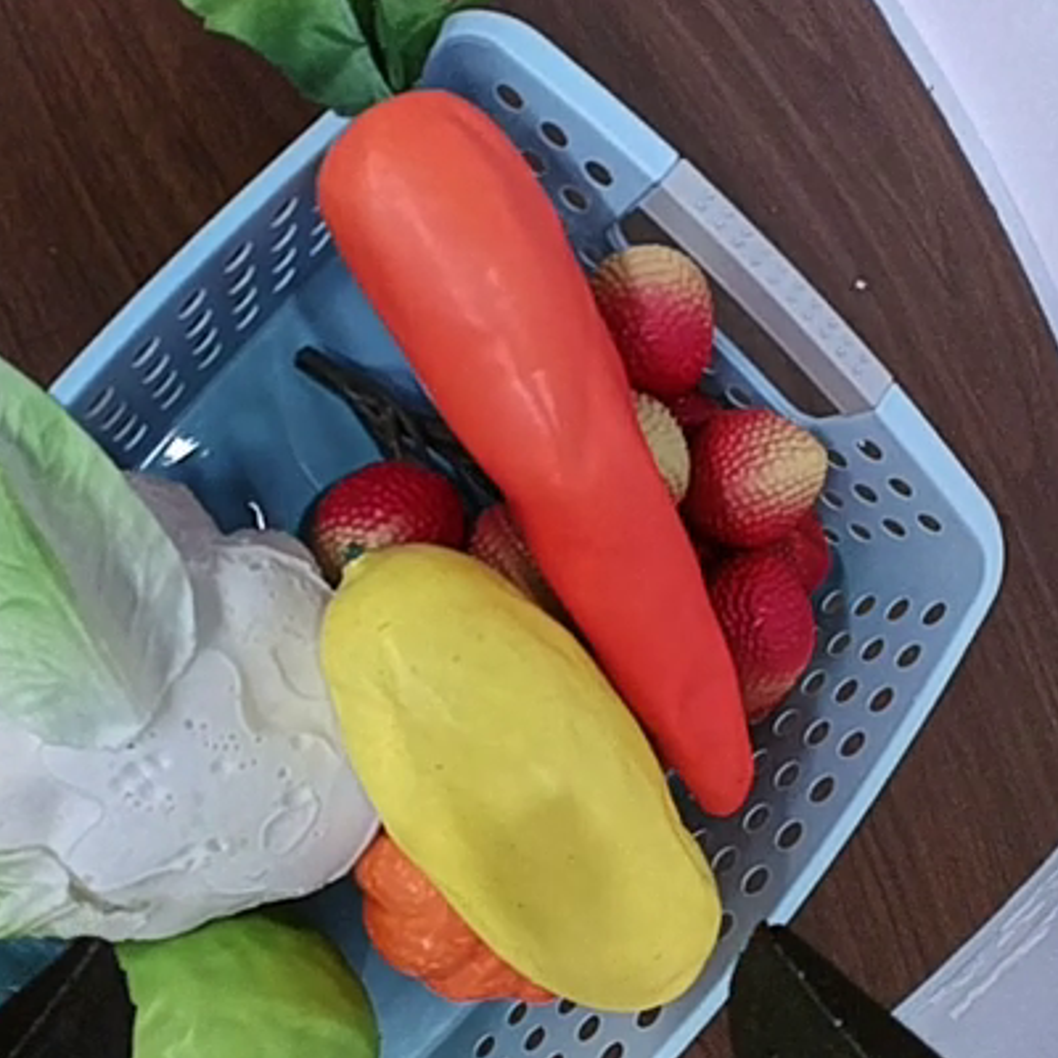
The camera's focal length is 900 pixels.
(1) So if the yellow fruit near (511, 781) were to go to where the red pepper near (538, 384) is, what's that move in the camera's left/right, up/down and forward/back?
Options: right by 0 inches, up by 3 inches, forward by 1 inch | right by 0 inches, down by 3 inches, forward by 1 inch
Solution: right by 0 inches, up by 3 inches, forward by 1 inch
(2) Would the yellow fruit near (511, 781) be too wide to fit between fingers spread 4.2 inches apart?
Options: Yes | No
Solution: No
